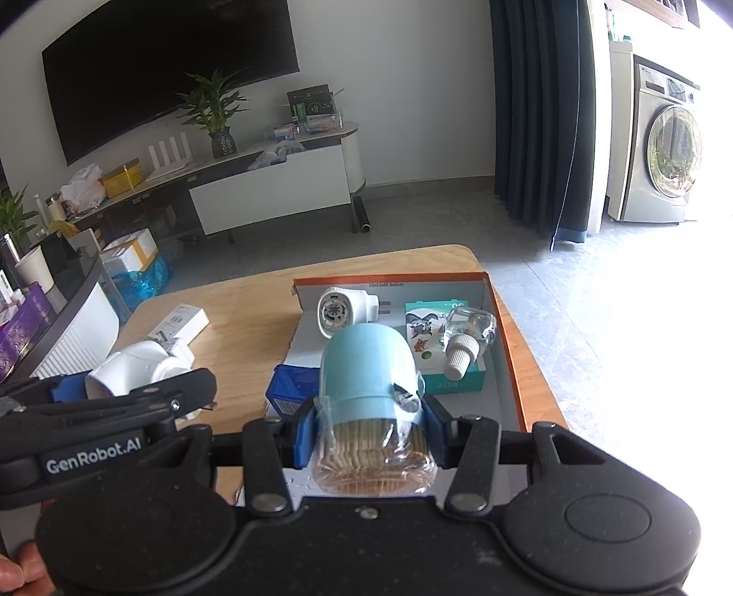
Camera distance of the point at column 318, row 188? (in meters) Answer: Somewhere near 1.165 meters.
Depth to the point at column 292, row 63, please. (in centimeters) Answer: Around 113.9 centimeters.
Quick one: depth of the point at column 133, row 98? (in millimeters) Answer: It's about 1066 millimeters away.
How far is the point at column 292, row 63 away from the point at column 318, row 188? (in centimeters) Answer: My estimate is 65.1 centimeters.
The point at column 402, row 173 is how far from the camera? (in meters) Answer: 1.600 meters or so.
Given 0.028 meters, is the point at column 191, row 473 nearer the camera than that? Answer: no
